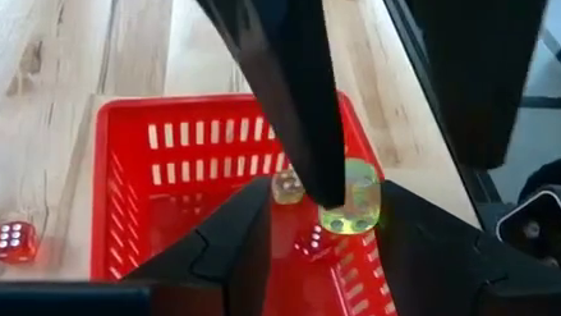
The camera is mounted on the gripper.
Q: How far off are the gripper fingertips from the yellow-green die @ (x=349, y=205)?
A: It's 1.5 centimetres.
